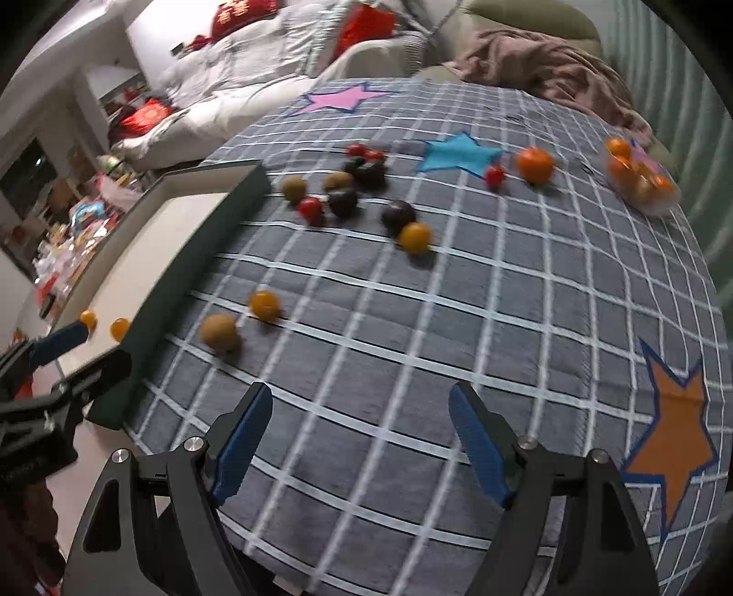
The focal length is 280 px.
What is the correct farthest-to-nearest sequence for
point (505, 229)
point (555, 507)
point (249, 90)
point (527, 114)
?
1. point (249, 90)
2. point (527, 114)
3. point (505, 229)
4. point (555, 507)

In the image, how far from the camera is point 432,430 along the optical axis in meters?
0.133

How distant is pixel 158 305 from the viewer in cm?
18.5

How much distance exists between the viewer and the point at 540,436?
11.8 centimetres

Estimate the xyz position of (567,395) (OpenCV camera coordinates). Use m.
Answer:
(0.119, 0.047, 0.124)

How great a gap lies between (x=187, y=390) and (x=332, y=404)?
0.349 feet

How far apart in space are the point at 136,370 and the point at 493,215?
0.317 metres

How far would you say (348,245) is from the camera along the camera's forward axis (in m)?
0.208

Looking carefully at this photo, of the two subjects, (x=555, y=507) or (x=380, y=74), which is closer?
(x=555, y=507)

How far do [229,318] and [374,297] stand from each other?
97mm

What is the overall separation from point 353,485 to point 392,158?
294mm

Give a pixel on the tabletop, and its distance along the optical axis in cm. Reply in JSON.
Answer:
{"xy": [504, 284], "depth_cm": 16.9}

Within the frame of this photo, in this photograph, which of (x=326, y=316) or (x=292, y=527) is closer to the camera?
(x=292, y=527)

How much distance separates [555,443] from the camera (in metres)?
0.113

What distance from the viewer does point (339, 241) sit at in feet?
0.695

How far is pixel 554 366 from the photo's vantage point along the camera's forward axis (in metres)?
0.135

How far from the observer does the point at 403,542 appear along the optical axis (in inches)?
4.08

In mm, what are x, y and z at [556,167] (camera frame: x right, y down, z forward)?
(224, -165, 230)
